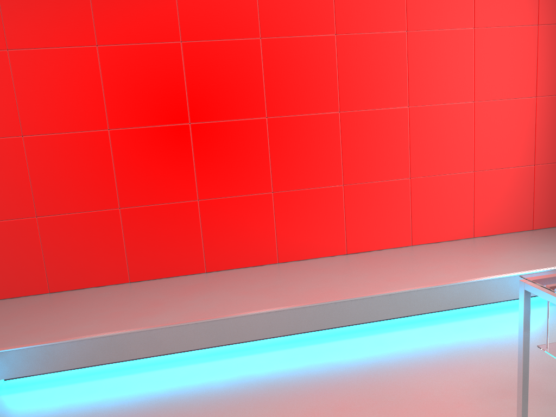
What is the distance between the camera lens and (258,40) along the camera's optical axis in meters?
3.07

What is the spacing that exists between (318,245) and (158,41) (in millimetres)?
1696

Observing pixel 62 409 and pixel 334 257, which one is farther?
pixel 334 257

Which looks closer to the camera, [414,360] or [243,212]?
[414,360]

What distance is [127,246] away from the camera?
10.3ft

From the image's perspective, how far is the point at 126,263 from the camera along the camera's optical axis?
10.3ft

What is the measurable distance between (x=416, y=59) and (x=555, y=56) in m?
1.08

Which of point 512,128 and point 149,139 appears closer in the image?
point 149,139

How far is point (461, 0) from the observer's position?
3282mm

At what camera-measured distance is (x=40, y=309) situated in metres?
2.81

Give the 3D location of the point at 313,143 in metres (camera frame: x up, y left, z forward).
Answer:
(0.44, -0.24, 3.25)

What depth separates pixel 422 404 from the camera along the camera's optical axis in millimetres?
2061

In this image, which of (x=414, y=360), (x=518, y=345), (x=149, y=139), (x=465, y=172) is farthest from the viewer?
(x=465, y=172)

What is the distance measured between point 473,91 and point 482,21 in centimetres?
47

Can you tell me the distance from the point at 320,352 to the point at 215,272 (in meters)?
1.00

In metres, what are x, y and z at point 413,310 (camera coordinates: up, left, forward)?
(-0.58, -0.76, 2.71)

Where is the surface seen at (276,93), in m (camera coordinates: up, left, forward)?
(0.75, 0.01, 3.15)

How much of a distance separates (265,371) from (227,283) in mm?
729

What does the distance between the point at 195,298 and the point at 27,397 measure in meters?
0.96

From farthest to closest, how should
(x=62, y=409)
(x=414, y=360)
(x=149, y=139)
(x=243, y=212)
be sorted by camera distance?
(x=243, y=212) → (x=149, y=139) → (x=414, y=360) → (x=62, y=409)

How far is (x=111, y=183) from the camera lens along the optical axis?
9.99 feet

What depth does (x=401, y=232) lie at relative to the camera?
11.4 ft

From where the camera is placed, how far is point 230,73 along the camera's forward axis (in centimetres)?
307
